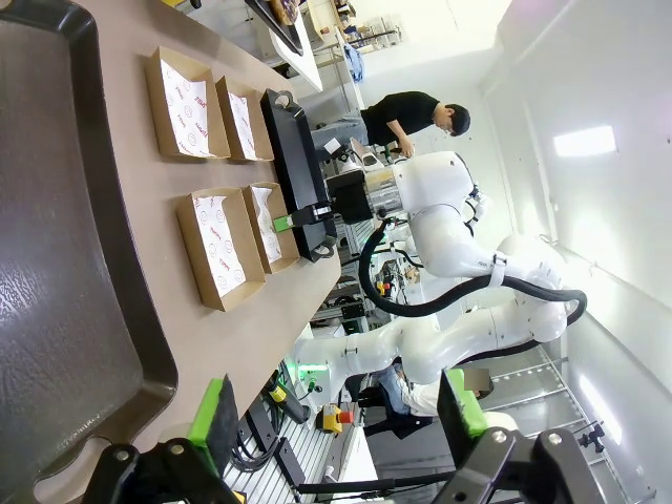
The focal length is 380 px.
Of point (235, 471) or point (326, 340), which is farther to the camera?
point (326, 340)

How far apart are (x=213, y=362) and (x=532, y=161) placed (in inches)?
164.33

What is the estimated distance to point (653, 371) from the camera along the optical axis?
202.8 cm

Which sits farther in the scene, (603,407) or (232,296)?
(603,407)

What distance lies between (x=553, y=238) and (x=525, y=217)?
2.433 ft

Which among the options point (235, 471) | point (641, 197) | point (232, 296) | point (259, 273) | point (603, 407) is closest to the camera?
point (232, 296)

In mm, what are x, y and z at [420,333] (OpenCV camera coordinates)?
(218, 196, 945)

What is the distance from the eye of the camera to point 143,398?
11.26 inches

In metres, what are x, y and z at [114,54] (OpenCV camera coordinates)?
(-0.246, -0.227, 0.331)

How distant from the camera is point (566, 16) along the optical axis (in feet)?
7.264

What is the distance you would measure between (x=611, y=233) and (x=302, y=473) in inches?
115.37

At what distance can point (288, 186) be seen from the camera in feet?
2.512

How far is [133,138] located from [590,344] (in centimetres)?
406.7

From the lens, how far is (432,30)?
13.161 ft

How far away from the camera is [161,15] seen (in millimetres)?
424

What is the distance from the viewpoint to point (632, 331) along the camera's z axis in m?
2.337

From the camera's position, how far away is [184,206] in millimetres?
413

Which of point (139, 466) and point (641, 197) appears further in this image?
point (641, 197)

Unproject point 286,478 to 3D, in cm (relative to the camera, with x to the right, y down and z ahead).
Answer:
(-11.8, 53.0, 80.1)

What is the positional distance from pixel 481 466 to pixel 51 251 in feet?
1.000

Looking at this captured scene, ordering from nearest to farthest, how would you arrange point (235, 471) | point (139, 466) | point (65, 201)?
point (139, 466), point (65, 201), point (235, 471)

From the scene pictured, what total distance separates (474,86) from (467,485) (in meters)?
5.038

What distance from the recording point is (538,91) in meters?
3.158
